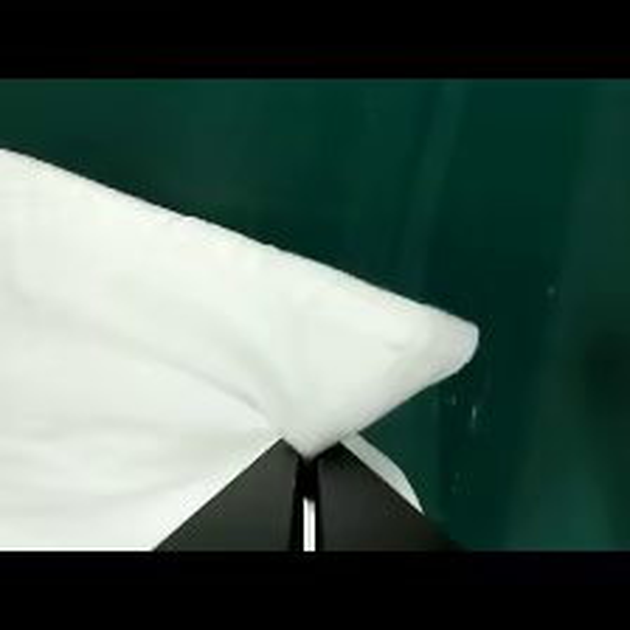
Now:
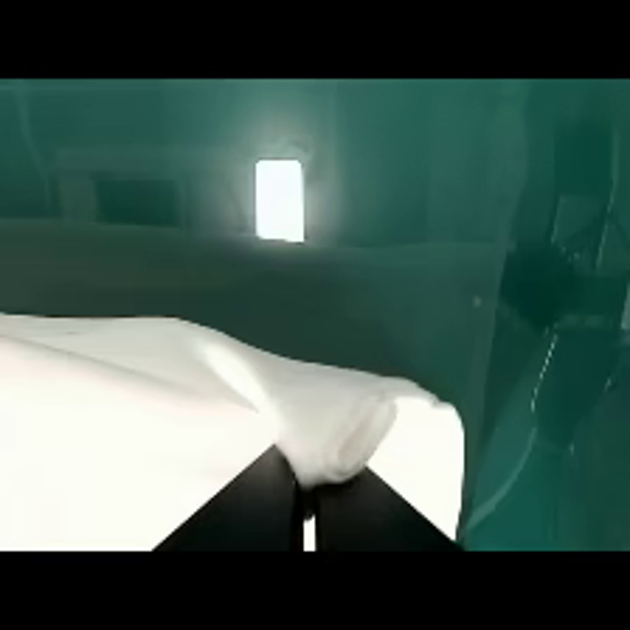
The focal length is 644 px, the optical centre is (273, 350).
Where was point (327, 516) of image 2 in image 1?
on the gripper
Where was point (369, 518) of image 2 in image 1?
on the gripper
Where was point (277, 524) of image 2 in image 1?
on the gripper
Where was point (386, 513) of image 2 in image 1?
on the gripper
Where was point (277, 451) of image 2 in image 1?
on the gripper
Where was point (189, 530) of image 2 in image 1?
on the gripper
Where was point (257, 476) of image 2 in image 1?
on the gripper
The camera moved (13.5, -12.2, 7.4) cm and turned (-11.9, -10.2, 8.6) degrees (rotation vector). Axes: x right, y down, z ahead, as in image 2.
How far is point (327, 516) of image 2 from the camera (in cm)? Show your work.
In image 1: it moves with the camera, so can't triangulate
Estimated depth: about 11.6 cm
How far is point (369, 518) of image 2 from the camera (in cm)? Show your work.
In image 1: it moves with the camera, so can't triangulate
Estimated depth: about 11.3 cm
